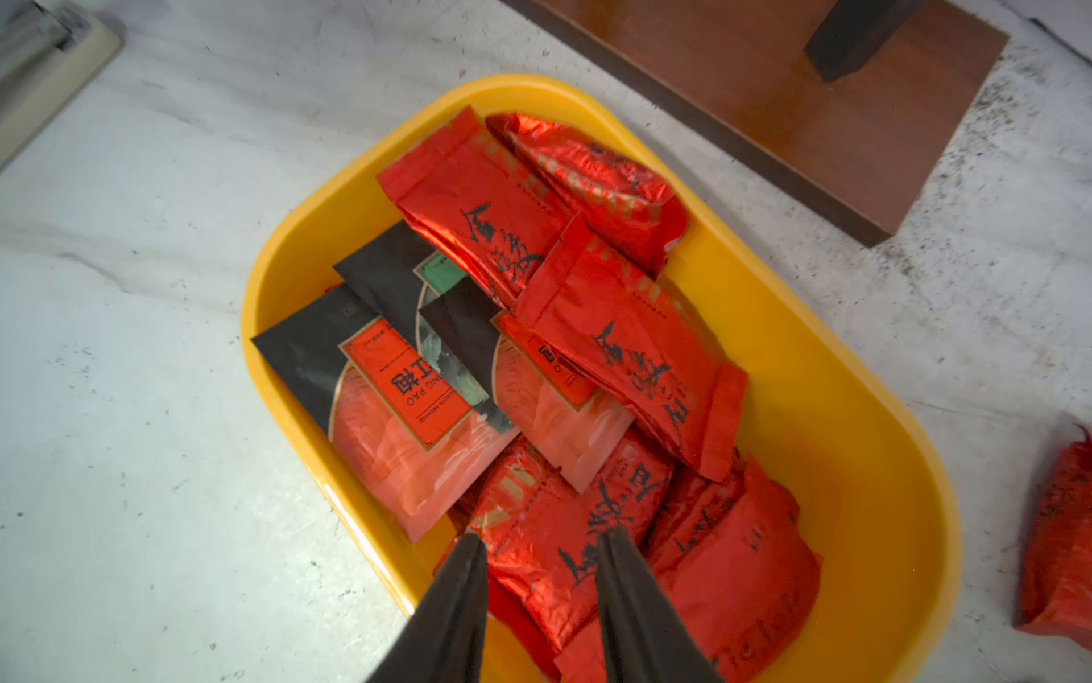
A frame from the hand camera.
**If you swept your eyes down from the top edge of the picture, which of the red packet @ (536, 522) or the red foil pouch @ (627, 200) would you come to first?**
The red foil pouch.

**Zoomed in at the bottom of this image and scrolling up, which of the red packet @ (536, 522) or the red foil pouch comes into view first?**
The red packet.

